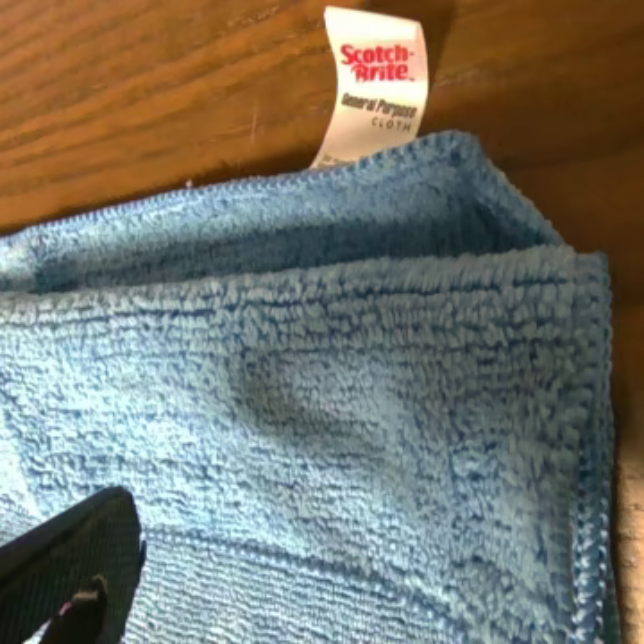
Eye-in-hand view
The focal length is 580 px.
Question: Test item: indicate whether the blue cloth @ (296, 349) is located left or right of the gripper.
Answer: Left

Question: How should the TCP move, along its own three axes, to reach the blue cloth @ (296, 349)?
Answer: Left: 0.016 m, up: 0.023 m, forward: 0.021 m

